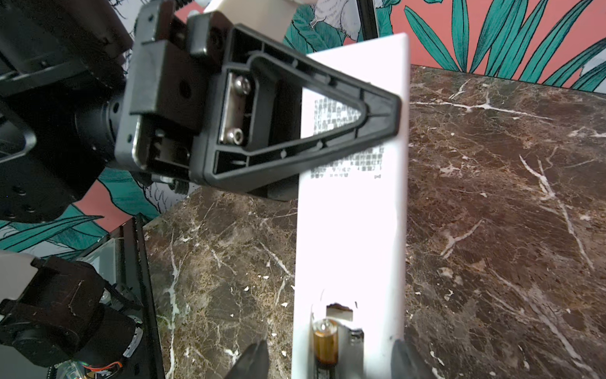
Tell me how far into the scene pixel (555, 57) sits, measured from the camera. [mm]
Its depth is about 423 millimetres.

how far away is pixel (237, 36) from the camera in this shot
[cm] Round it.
Close to 12 centimetres.

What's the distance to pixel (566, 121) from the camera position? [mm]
Estimated at 355 millimetres.

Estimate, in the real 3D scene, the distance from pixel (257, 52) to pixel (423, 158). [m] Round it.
Just about 0.36 metres.

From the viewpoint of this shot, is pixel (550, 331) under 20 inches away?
Yes.

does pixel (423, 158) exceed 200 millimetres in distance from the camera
Yes.

